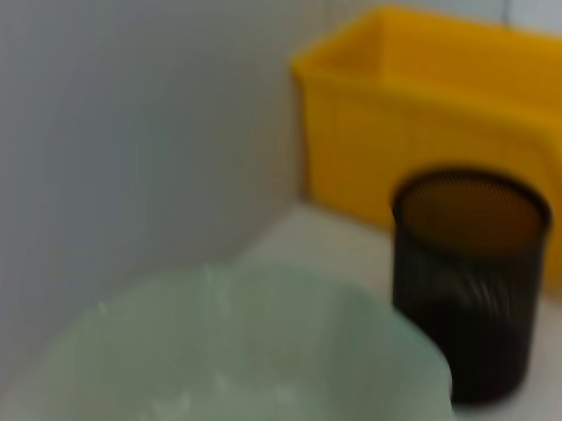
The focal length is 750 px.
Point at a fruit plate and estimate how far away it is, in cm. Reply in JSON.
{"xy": [248, 348], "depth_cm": 43.0}
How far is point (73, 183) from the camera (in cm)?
38.9
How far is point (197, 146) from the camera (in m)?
0.468
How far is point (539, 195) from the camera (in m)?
0.405
